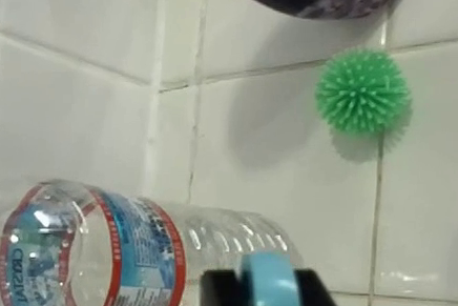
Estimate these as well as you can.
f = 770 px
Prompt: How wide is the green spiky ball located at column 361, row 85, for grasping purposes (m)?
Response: It measures about 0.039 meters.

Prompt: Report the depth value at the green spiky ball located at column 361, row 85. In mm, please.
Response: 329 millimeters.

